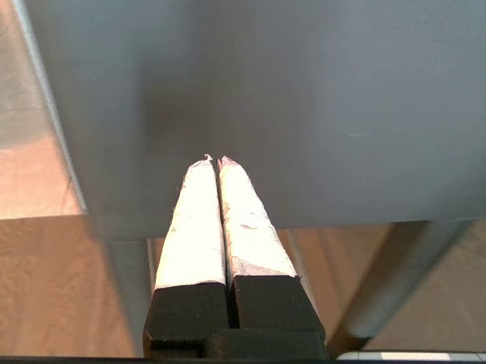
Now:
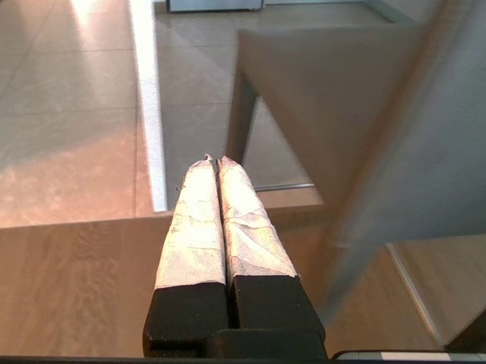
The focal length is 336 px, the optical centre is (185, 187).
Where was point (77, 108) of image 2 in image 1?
[27, 106]
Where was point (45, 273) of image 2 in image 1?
out of view
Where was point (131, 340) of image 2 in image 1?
[33, 336]
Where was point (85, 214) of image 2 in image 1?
[13, 211]
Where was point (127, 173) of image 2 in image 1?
[63, 170]
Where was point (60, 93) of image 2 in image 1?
[13, 91]
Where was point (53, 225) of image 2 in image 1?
out of view
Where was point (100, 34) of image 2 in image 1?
hidden
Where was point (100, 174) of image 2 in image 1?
[36, 171]
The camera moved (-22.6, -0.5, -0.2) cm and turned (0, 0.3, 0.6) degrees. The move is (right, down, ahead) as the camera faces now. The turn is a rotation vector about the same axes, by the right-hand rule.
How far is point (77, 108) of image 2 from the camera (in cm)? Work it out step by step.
Same point in image 1: (27, 106)
Lens distortion: small
With the camera's turn undone = (27, 106) rotated by (0, -0.3, -0.6) degrees = (24, 107)
Shift in x = 24 - 77 = -53 px
Pixels from centre = 24 - 185 = -161 px
Depth = (focal length · move right - pixels from centre · move ahead) / shift = (336 · (-22.6) - (-161) · (-0.2)) / (-53) = (-7593.6 - 32.2) / (-53) = -7625.8 / (-53) = 143.9 cm
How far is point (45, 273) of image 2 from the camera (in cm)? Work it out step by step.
Same point in image 1: out of view, so can't triangulate
Estimated depth ≈ 87.7 cm
